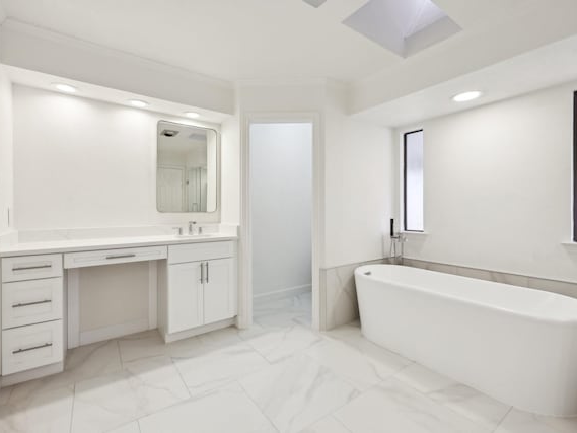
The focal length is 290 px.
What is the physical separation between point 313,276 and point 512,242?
1.76 m

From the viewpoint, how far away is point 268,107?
2.83m

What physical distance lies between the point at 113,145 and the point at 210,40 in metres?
1.33

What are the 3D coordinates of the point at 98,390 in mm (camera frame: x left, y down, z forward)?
(1240, 1140, 1876)

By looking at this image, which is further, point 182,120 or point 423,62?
point 182,120

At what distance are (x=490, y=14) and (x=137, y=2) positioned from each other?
7.18 ft

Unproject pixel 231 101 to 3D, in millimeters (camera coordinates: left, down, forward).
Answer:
(580, -1171, 2940)

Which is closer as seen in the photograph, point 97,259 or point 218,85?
point 97,259

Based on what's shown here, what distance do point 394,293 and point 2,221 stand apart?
2927 millimetres

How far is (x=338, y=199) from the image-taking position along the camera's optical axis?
292cm

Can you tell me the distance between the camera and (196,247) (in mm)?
2639

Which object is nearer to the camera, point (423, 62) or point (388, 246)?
point (423, 62)

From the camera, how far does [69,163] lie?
2.45 m

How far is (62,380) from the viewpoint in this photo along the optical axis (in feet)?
6.50

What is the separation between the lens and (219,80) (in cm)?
280

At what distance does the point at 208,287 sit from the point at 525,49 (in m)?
2.92

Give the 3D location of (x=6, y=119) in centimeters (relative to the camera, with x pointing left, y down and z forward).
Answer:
(206, -71, 209)

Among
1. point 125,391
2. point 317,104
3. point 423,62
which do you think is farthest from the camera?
point 317,104

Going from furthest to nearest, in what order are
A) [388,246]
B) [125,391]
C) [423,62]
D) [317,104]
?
[388,246] → [317,104] → [423,62] → [125,391]

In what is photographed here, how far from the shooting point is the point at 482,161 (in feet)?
8.82

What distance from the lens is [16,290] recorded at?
6.15 ft

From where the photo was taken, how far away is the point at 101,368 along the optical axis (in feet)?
7.02

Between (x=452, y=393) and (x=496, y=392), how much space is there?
250mm
